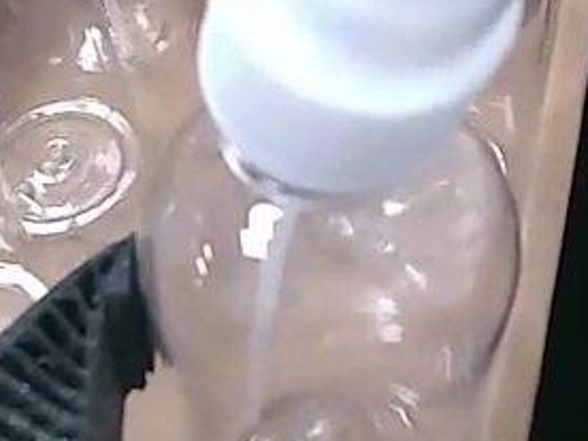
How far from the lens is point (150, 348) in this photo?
4.41 inches

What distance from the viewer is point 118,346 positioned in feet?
0.344

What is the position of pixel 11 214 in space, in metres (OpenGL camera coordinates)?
(-0.063, 0.001, -0.216)

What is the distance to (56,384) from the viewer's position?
0.095m

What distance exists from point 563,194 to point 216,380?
64 mm

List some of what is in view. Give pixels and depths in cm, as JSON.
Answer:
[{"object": "capped bottle", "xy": [346, 352], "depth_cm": 10.7}, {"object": "box", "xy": [559, 137], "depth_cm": 14.8}]

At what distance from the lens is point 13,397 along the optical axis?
92 millimetres

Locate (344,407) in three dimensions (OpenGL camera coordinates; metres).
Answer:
(0.006, -0.021, -0.111)

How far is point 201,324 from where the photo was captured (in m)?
0.105

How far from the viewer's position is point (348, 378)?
0.356ft

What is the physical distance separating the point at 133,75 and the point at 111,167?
0.028 metres

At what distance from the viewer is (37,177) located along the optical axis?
21.9 cm

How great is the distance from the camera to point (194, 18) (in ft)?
0.790
